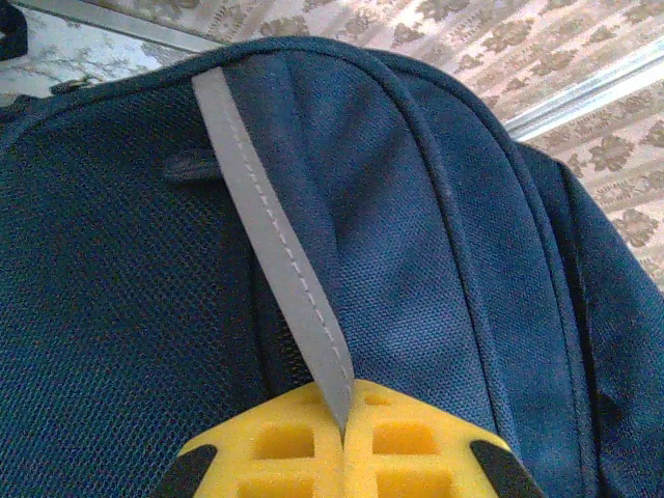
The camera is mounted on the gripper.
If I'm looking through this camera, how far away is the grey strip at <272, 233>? 77 mm.
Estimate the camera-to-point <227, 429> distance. 68 mm.
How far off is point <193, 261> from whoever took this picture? 100 mm.
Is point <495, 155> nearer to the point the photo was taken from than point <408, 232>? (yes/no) No.
